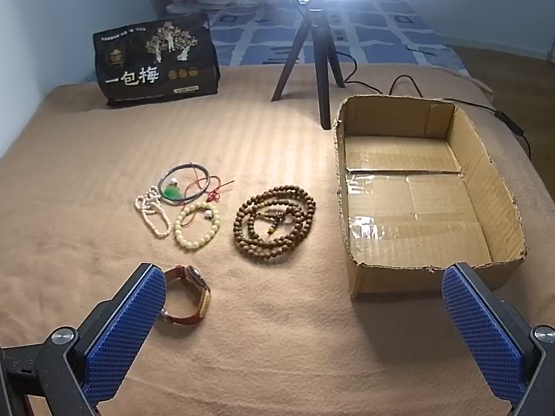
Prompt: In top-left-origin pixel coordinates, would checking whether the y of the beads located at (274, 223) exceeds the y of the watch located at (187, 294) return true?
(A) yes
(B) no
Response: B

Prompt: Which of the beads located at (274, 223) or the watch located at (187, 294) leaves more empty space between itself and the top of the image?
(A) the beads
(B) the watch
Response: B

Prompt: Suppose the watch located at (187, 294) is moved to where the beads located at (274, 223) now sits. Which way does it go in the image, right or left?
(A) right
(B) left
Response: A

